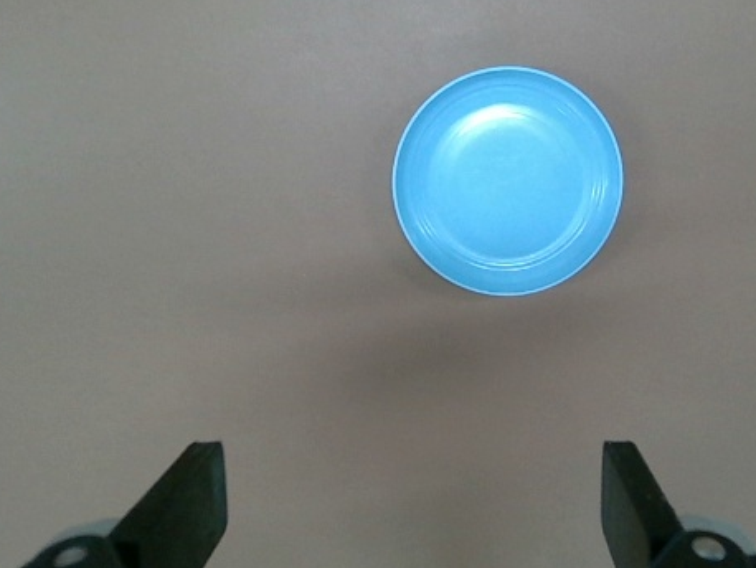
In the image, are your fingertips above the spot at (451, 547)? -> Yes.
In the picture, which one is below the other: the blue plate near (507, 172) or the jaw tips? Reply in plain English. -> The jaw tips appear below the blue plate near (507, 172) in the picture.
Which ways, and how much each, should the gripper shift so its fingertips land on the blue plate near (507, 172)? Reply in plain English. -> The move is 5.5 cm to the right, 6.3 cm up and 40.8 cm forward.
